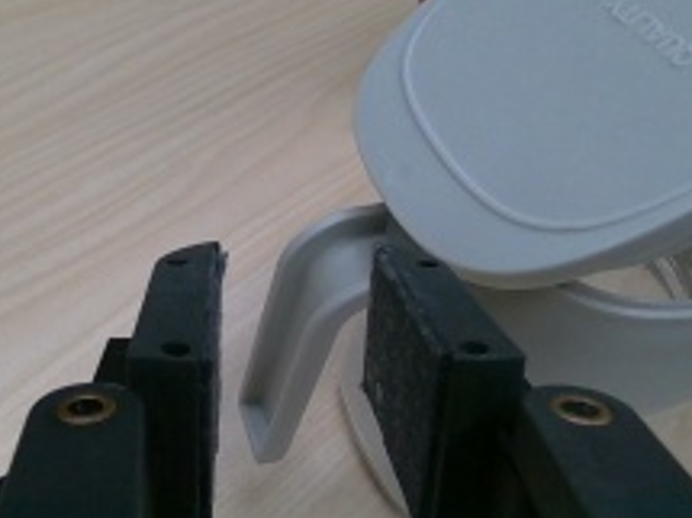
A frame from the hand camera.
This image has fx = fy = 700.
### Depth reading at the grey collar near (680,342)?
The grey collar near (680,342) lies at roughly 0.139 m from the camera.

### Find the depth of the curved handle near (297,342).
The curved handle near (297,342) sits 0.159 m from the camera.

### Point (574,313) farther than point (539,410) by?
Seen from the camera, point (574,313) lies further off than point (539,410) by about 0.056 m.

### Is point (539,33) at less than 0.1 m from the camera?
nope

